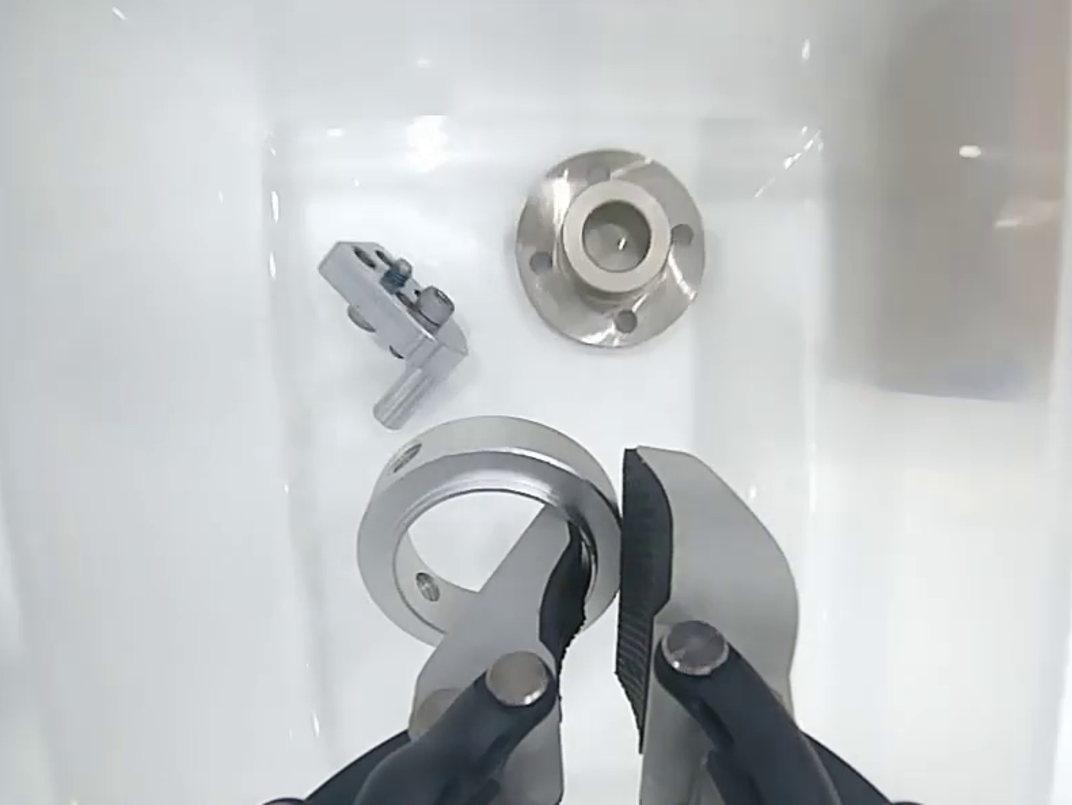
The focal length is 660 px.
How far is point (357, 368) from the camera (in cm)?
19.7
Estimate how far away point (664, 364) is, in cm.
20.7
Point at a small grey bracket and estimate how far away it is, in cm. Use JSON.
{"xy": [394, 315], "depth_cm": 17.8}
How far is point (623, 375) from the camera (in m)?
0.206
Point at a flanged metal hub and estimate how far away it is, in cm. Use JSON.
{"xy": [607, 246], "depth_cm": 18.5}
